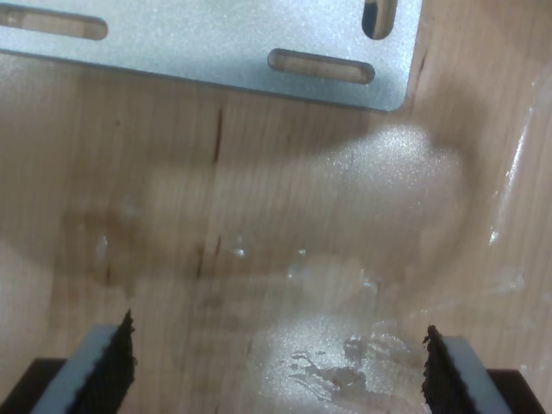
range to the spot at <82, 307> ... 16.6 cm.
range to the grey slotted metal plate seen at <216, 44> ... 15.3 cm.
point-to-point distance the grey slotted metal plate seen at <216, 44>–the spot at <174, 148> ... 3.3 cm.
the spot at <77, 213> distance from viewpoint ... 16.1 cm.
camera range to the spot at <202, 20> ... 15.1 cm.
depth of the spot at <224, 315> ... 17.0 cm.
